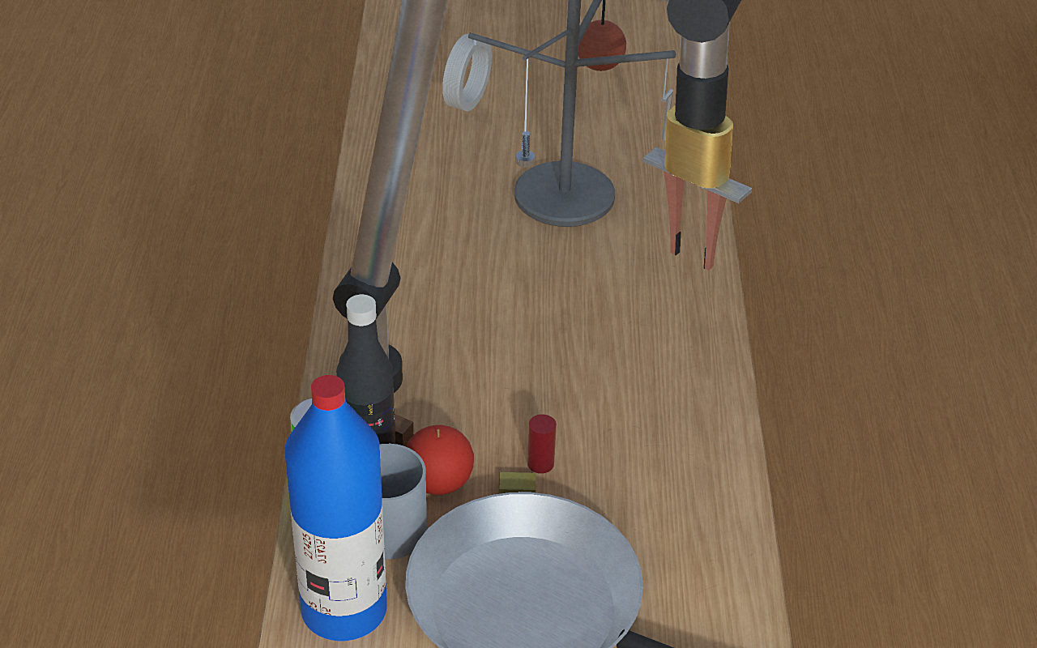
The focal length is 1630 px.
What's nearer the camera in this picture, the block @ (516, 482) or the bottle @ (337, 516)? the bottle
Hey, which is nearer the camera, point (903, 522) or the ball @ (602, 43)? the ball @ (602, 43)
Check whether point (1032, 377) lies at a greater depth than the bolt @ (525, 155). True or false? true
what depth is point (389, 209) at 1.72 m
